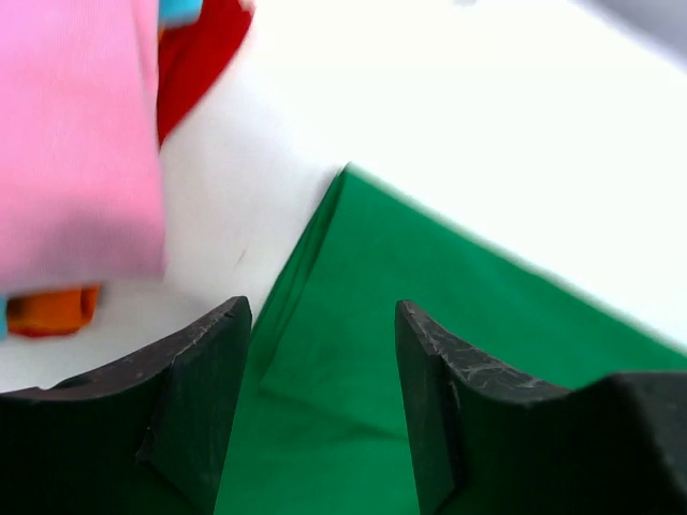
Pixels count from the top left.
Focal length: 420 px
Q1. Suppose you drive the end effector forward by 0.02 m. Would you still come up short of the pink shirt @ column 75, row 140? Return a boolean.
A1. true

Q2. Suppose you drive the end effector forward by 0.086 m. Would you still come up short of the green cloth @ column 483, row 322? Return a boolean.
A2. false

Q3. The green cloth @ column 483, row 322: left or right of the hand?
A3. right

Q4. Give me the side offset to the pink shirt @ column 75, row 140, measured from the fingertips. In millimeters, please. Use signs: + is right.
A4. -79

